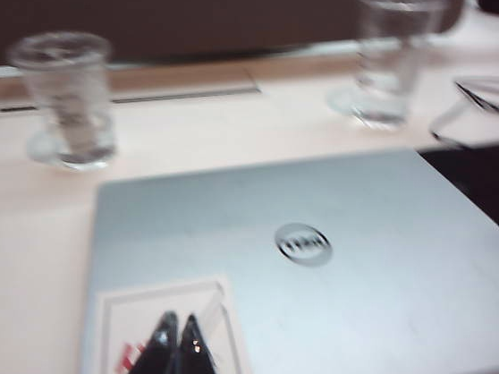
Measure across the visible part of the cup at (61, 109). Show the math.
True size ~ 13.9 cm
Edges: (58, 33), (64, 165)
Size in pixels = sqrt((64 - 58)**2 + (165 - 33)**2) = 132 px
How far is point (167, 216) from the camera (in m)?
0.347
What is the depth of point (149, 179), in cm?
39.3
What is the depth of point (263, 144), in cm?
48.4
